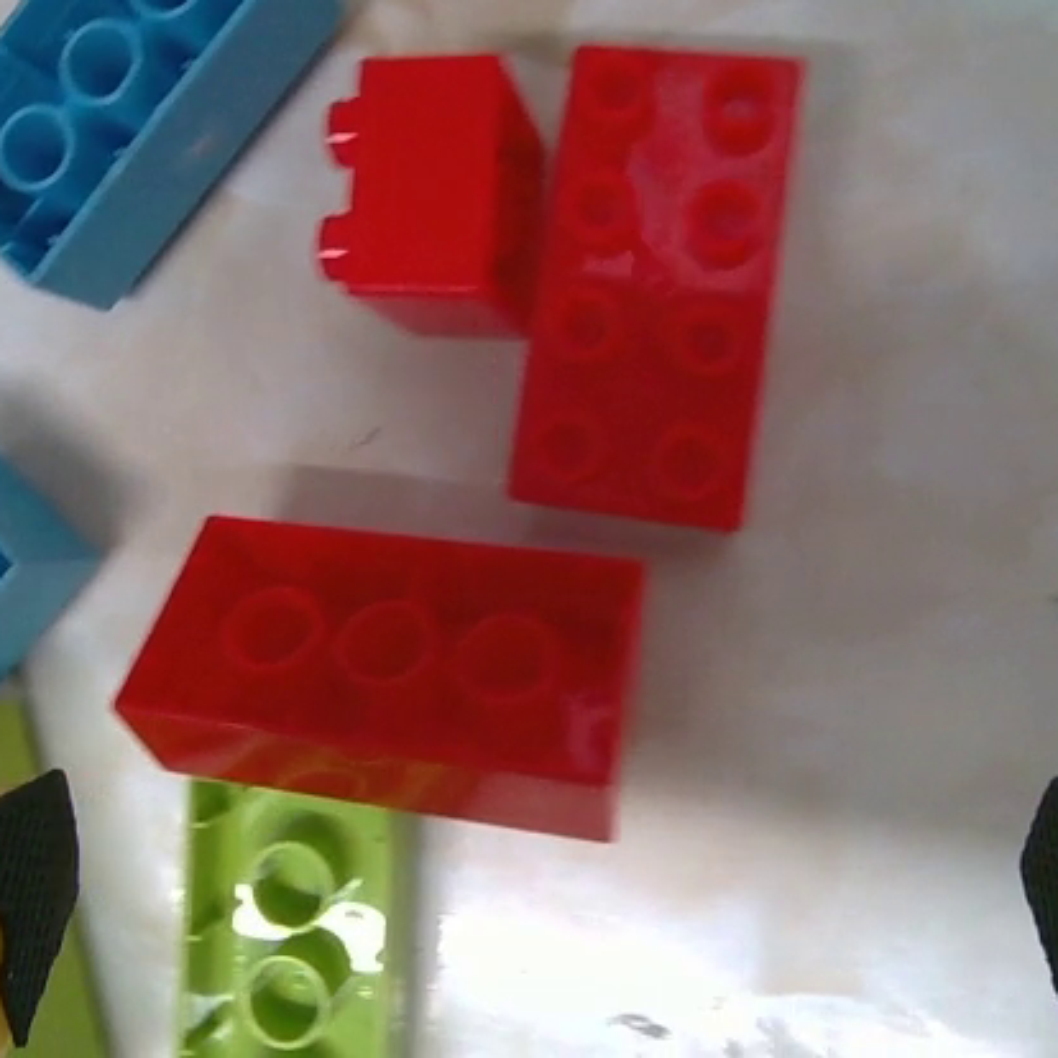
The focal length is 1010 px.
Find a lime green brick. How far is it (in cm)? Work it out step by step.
Position in the image: (297, 880)
Endpoints: (184, 919), (406, 929)
Span in pixels = √((406 - 184)² + (929 - 919)²) = 222 px
Actual span ≈ 3.3 cm
Distance = focal length · actual span / span in pixels = 1010 · 3.3 / 222 = 15.0 cm
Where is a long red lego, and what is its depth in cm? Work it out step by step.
Position in the image: (637, 412)
Endpoints: (623, 516), (690, 55)
Span in pixels = √((690 - 623)² + (516 - 55)²) = 466 px
Actual span ≈ 6.2 cm
Distance = focal length · actual span / span in pixels = 1010 · 6.2 / 466 = 13.4 cm
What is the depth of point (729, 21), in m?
0.153
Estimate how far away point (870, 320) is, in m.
0.146
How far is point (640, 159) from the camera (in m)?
0.133
